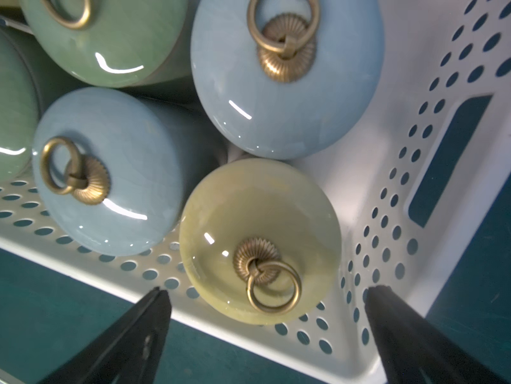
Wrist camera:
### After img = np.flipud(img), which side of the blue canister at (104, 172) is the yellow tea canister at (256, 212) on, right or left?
Right

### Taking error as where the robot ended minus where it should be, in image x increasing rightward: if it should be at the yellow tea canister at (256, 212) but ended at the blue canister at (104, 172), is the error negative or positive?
Negative

